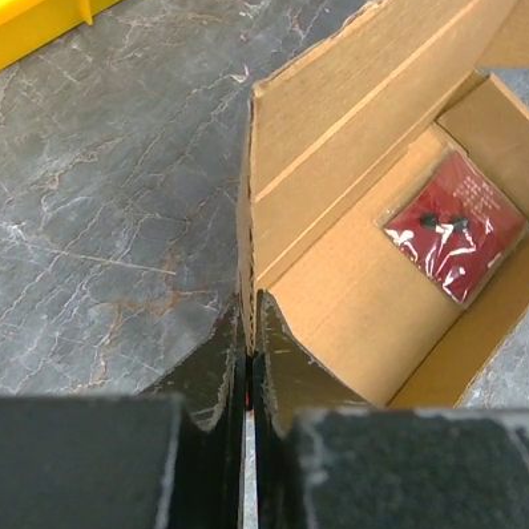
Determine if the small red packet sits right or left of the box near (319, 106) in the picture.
Right
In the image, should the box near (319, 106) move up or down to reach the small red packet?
Down
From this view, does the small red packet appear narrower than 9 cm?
Yes
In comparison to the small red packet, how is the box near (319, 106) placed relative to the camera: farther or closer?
Closer
